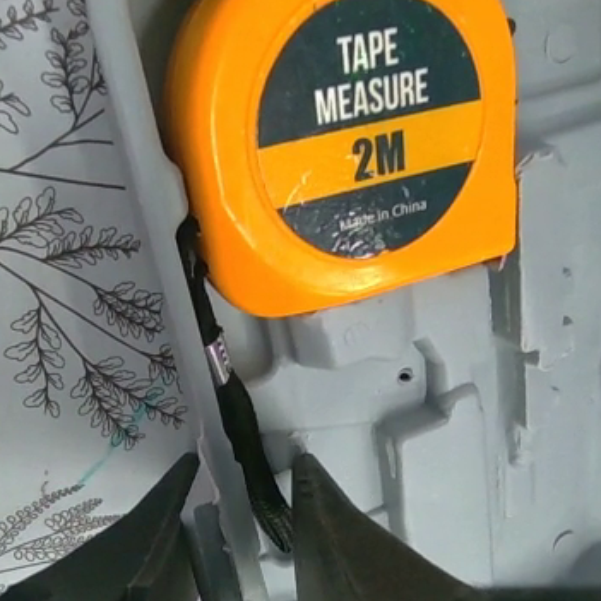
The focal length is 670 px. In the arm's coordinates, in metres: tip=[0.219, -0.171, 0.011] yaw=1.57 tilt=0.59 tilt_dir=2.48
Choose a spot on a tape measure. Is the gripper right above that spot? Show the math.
Tape measure: at (345, 93)
Spot straight below the gripper: (246, 467)
Offset right in the image ~ 0.008 m
Offset up in the image ~ 0.077 m
Image right, in the arm's axes = (cos(yaw), sin(yaw)) = (cos(1.57), sin(1.57)) = (0.001, 1.000)
Image up, in the arm's axes = (-sin(yaw), cos(yaw)) = (-1.000, 0.001)
Move = offset right * image right + offset up * image up = 0.008 * (0.001, 1.000) + 0.077 * (-1.000, 0.001) = (-0.077, 0.008) m
New position = tip + move = (0.219, -0.171) + (-0.077, 0.008) = (0.142, -0.163) m
Length of the move = sqrt((-0.077)**2 + 0.008**2) = 0.077 m
Lined up (within 0.02 m)? 0.077 >= 0.02, so no
